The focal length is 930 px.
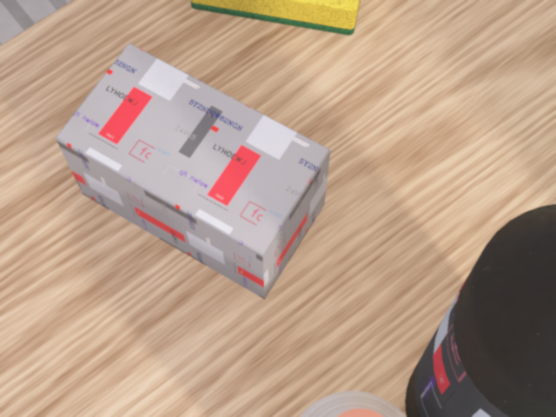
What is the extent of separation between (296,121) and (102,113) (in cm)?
13.0

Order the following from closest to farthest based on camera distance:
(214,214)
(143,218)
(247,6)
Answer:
1. (214,214)
2. (143,218)
3. (247,6)

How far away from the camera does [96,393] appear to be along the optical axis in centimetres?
49.5

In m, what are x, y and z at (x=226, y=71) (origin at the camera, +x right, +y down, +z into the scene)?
(-0.032, -0.085, 0.573)

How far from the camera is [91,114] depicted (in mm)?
478

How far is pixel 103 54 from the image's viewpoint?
57.8 cm

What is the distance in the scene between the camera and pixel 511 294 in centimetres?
30.1

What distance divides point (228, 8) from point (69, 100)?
0.375 feet

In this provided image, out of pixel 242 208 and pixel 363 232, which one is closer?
pixel 242 208

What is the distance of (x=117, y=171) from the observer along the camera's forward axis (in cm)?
46.6

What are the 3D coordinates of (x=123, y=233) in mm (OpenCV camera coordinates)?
(-88, 14, 531)

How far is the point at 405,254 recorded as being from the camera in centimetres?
52.6

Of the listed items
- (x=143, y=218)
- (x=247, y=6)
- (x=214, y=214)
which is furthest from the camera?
(x=247, y=6)

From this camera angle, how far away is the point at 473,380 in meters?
0.343

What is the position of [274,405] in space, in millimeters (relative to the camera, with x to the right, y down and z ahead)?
(-2, 105, 493)

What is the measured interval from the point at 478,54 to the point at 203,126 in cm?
20.0

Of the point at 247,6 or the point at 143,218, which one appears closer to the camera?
the point at 143,218

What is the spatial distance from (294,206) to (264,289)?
0.061 metres

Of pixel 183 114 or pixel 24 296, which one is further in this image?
pixel 24 296

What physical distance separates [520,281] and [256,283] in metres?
0.219

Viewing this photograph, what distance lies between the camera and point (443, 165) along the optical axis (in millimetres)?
547

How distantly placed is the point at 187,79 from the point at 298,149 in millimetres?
71

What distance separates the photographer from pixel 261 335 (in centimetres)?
50.7
